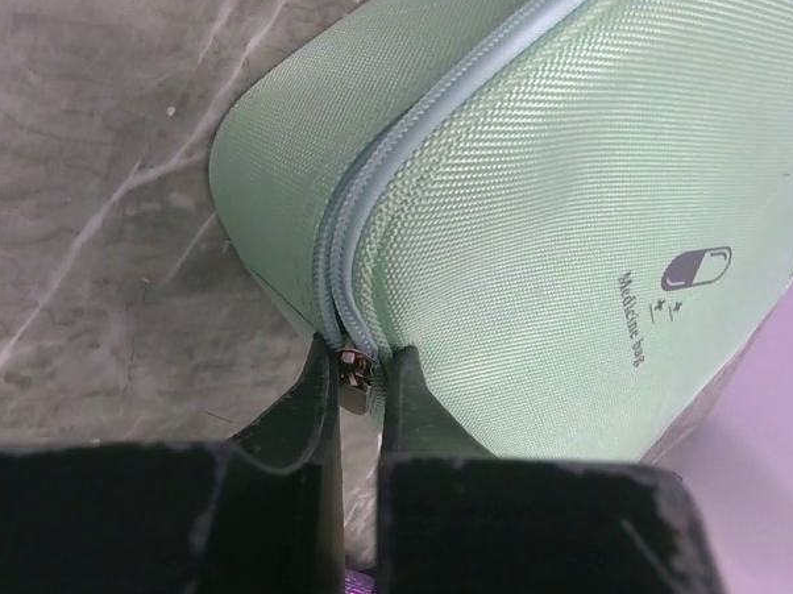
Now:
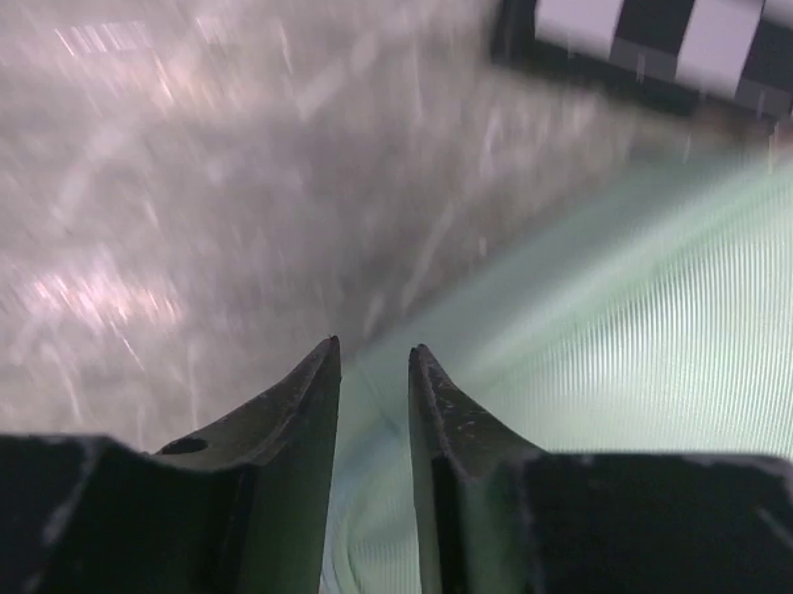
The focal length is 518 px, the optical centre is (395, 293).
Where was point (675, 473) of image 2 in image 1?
on the gripper
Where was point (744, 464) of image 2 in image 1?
on the gripper
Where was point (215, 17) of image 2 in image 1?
out of view
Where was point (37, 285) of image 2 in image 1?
out of view
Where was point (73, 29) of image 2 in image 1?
out of view
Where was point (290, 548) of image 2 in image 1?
on the gripper
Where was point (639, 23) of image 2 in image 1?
out of view
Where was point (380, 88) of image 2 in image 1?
out of view
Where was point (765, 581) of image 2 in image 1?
on the gripper
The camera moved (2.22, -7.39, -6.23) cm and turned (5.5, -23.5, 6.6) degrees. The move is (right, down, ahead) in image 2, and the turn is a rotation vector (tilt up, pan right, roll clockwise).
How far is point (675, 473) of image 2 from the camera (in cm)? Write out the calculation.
In image 1: it moves with the camera, so can't triangulate
Depth by eye ≈ 3.3 cm
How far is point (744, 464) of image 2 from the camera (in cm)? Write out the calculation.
In image 1: it moves with the camera, so can't triangulate
Depth by eye ≈ 3.3 cm
